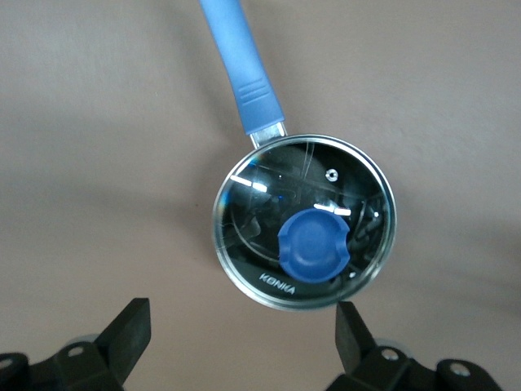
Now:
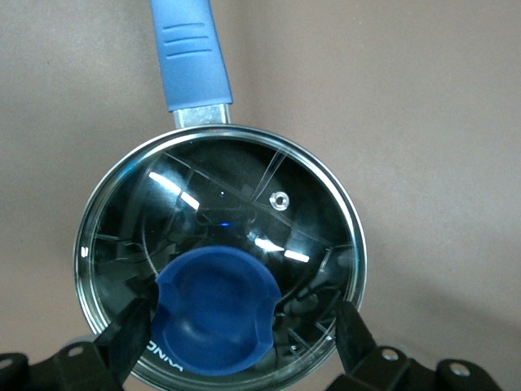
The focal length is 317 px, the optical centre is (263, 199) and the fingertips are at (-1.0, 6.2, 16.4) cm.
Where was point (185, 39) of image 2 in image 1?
[253, 91]
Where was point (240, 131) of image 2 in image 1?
[296, 137]
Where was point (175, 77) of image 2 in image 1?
[249, 114]
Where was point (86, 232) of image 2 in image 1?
[216, 223]
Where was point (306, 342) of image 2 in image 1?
[360, 269]
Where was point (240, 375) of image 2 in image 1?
[329, 287]
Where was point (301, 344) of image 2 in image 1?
[356, 272]
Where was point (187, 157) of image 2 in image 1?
[263, 161]
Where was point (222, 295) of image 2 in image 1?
[315, 236]
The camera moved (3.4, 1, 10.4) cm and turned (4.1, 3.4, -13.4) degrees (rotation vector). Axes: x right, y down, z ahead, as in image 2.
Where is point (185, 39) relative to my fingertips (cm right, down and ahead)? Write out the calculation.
Same point in image 1: (253, 91)
Lens distortion: small
With the camera's turn undone = (253, 91) rotated by (-4.1, -3.4, 13.4) degrees = (257, 114)
Shift in y = 114 − 39 = 75 px
Pixels from centre = 114 − 199 = -85 px
Depth = (focal length × move down − pixels from centre × move ahead) ÷ shift = (317 × 1 − (-85) × 10.4) ÷ 75 = (317 − (-884)) ÷ 75 = 1201 ÷ 75 = 16.0 cm
Right of the camera = (x − centre x) × depth ÷ focal length = (185 − 263) × 16.0 ÷ 317 = -3.9 cm
Down from the camera = (y − centre y) × depth ÷ focal length = (39 − 199) × 16.0 ÷ 317 = -8.1 cm
Offset = (right, down, depth) − fingertips = (-3.9, -8.1, 16.0) − (-1.0, 6.2, 16.4) = (-2.9, -14.3, -0.4) cm
Would closing now pinch that exact spot? no
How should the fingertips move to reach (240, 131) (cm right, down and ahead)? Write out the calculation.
Same point in image 1: (296, 137)
Lens distortion: small
With the camera's turn undone = (296, 137) rotated by (-4.1, -3.4, 13.4) degrees = (288, 167)
Shift in x = 288 − 240 = 48 px
Pixels from centre = 288 − 263 = 25 px
Depth = (focal length × move right − pixels from centre × move ahead) ÷ shift = (317 × 3.4 − 25 × 10.4) ÷ 48 = (1077.8 − 260) ÷ 48 = 817.8 ÷ 48 = 17.0 cm
Right of the camera = (x − centre x) × depth ÷ focal length = (240 − 263) × 17.0 ÷ 317 = -1.2 cm
Down from the camera = (y − centre y) × depth ÷ focal length = (131 − 199) × 17.0 ÷ 317 = -3.6 cm
Offset = (right, down, depth) − fingertips = (-1.2, -3.6, 17.0) − (-1.0, 6.2, 16.4) = (-0.2, -9.8, 0.6) cm
Would closing now pinch that exact spot? no
